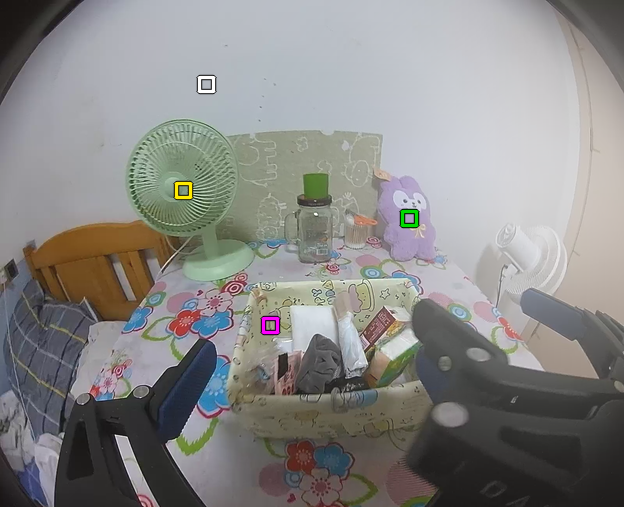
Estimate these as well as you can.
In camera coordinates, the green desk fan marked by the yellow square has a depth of 0.33 m.
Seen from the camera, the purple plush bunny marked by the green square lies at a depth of 0.51 m.
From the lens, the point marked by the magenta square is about 0.30 m away.
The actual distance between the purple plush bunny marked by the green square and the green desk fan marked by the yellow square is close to 0.47 m.
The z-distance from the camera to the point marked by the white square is 0.40 m.
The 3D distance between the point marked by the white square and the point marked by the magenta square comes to 0.57 m.
